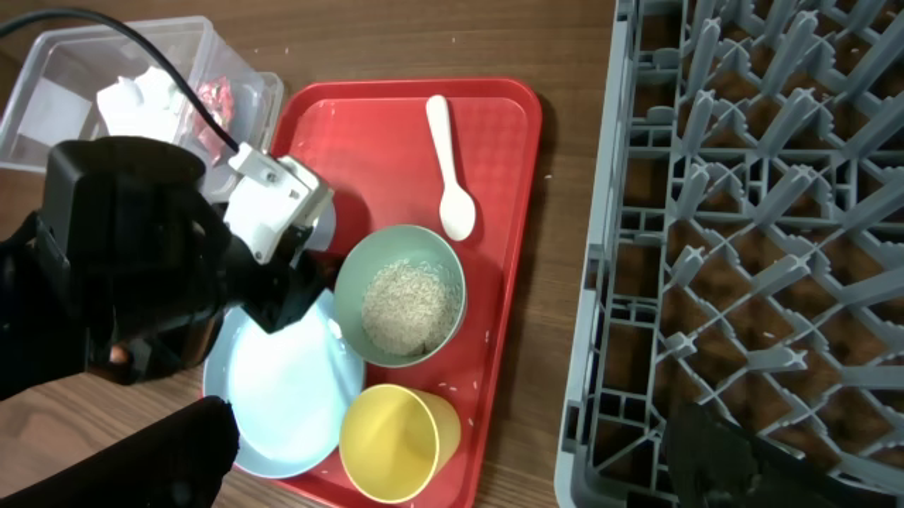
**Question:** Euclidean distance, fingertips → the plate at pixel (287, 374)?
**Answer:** 39.2 cm

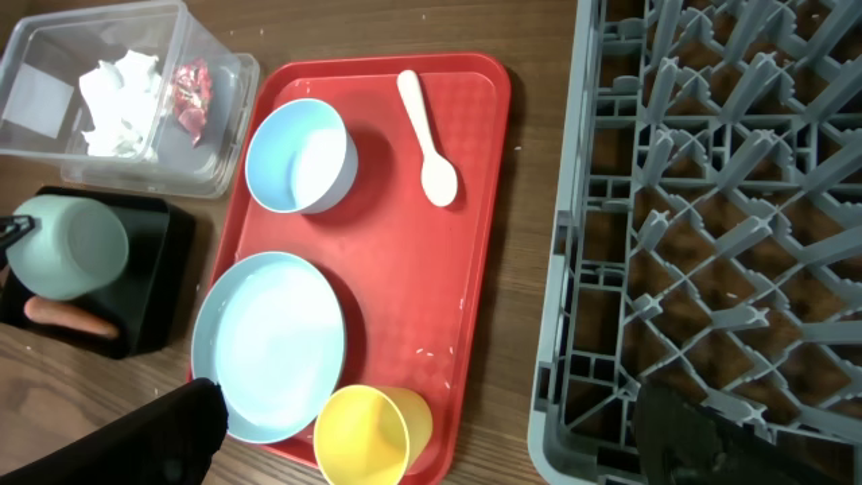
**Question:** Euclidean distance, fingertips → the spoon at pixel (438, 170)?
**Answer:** 33.4 cm

